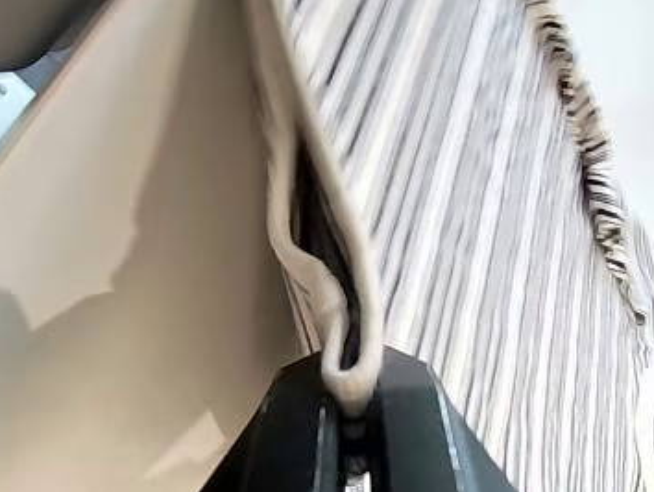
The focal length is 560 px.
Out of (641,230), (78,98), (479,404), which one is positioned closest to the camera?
(78,98)

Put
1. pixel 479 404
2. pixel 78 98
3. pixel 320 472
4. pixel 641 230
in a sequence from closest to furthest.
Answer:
pixel 320 472
pixel 78 98
pixel 479 404
pixel 641 230

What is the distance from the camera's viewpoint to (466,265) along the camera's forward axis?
201 millimetres

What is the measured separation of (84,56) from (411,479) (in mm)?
108

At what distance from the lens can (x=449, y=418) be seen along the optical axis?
69 mm

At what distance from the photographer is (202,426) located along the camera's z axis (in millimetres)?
123

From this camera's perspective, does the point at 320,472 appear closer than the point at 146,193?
Yes

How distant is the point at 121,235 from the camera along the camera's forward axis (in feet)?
0.40

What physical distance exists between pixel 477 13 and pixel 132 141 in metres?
0.16

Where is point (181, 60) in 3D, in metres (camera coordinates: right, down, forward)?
(-0.032, -0.041, 0.136)

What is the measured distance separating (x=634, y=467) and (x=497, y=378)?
17.5cm

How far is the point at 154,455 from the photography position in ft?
0.38

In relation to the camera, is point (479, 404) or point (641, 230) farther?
point (641, 230)

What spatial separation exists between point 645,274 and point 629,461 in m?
0.14

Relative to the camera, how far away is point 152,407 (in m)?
0.12

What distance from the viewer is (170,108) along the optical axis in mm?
133

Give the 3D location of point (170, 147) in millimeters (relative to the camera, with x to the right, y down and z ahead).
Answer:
(-35, -21, 132)

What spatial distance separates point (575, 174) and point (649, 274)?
12.0cm

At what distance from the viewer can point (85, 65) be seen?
124mm

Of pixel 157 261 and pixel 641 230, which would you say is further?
pixel 641 230

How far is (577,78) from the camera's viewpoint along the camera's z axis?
31.4 cm

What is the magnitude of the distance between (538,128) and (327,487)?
25.4 centimetres

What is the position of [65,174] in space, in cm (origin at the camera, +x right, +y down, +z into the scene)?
(-5.1, -1.3, 11.7)
